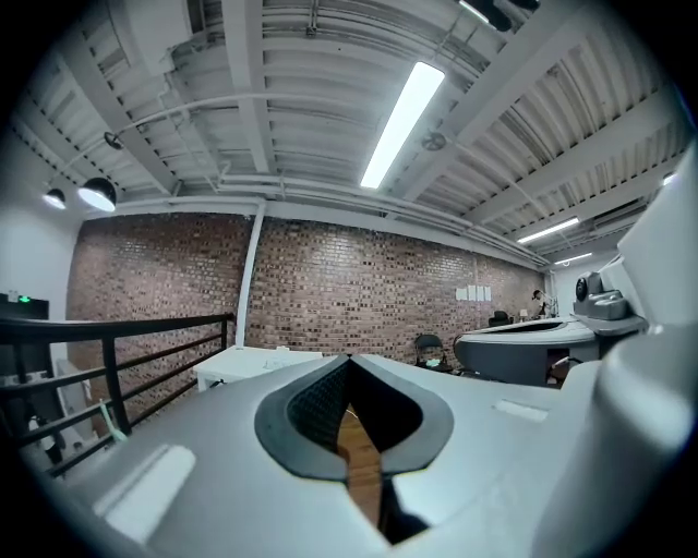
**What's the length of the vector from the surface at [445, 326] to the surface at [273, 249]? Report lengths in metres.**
2.94

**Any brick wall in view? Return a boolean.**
true

